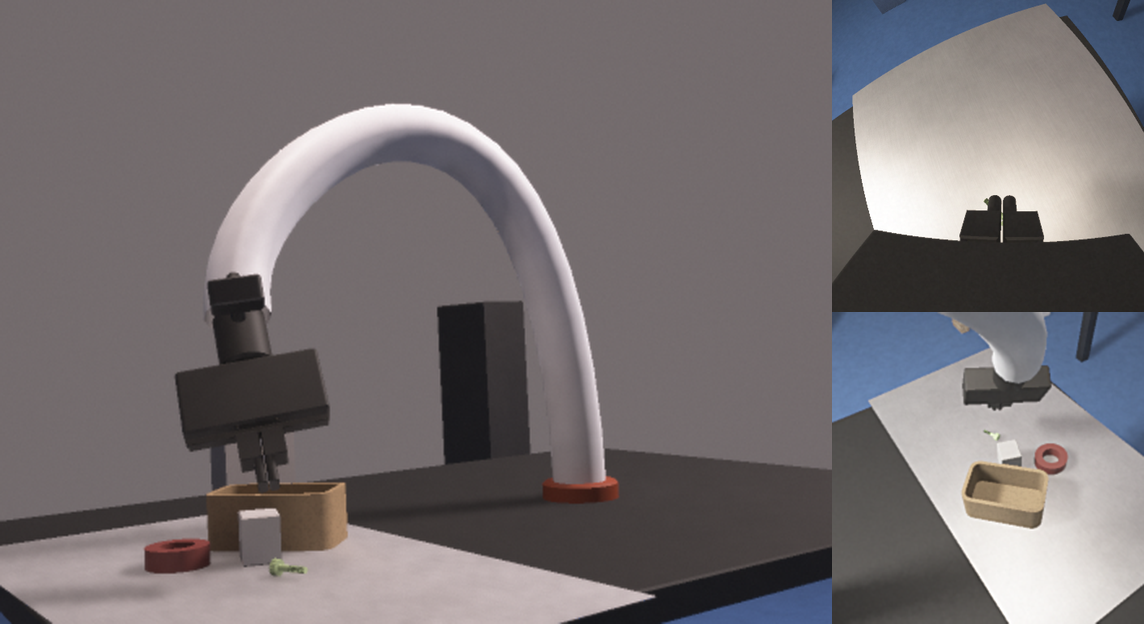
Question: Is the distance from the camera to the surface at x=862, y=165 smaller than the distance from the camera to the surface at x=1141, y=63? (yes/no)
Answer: Yes

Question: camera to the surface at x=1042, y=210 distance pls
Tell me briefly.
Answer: Approximately 213 millimeters.

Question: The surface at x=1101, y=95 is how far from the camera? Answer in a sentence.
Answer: The camera is 227 millimeters from the surface at x=1101, y=95.

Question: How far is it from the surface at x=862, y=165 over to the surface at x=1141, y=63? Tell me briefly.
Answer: About 1430 millimeters, straight-line.

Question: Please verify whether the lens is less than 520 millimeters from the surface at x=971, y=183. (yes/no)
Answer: Yes

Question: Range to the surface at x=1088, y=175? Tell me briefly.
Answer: Approximately 211 millimeters.

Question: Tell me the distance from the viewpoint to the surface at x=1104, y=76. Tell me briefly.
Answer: Approximately 232 millimeters.

